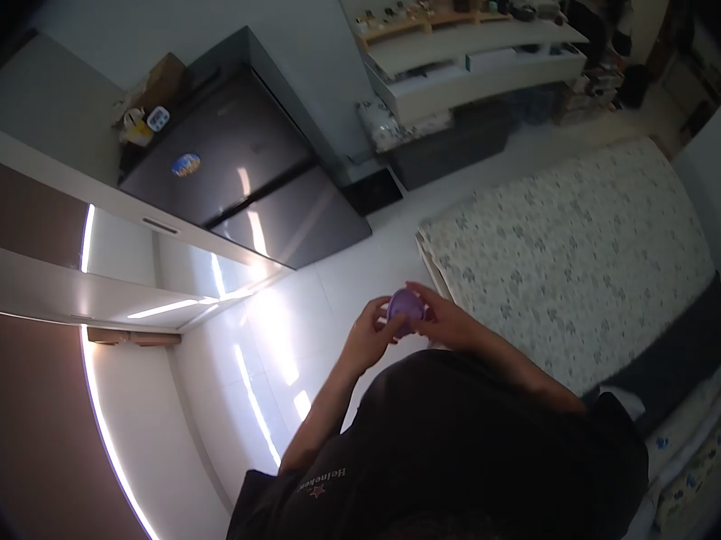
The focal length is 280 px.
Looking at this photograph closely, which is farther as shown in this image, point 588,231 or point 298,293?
point 298,293

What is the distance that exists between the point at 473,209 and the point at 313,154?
1.943ft

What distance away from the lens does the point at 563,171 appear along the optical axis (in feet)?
2.795

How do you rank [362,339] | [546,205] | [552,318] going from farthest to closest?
[546,205] > [552,318] > [362,339]

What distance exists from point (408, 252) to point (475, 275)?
0.727 meters

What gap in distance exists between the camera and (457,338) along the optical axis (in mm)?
389

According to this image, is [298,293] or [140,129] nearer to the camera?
[140,129]

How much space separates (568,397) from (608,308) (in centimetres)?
68.7

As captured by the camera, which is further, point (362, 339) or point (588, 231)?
point (588, 231)

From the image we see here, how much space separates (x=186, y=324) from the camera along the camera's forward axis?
5.349 feet

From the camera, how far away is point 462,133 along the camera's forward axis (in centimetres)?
134.0

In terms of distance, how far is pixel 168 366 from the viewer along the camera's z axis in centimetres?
170.8

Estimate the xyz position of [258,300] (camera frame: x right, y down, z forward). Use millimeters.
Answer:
(-663, 194, 1707)

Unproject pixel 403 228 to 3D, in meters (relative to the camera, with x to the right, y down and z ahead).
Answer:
(0.251, -0.248, 1.605)

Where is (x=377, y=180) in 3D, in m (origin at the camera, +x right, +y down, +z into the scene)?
(0.099, -0.535, 1.600)

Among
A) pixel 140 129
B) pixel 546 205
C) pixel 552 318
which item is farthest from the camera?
pixel 546 205

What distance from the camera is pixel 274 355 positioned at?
1.608 meters

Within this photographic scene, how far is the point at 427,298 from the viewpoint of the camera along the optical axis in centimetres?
45.9

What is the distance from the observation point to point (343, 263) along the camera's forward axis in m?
1.645

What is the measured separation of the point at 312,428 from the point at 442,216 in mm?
824

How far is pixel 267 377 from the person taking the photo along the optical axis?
5.213ft

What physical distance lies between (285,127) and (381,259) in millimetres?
1009

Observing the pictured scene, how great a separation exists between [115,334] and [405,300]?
1.924m
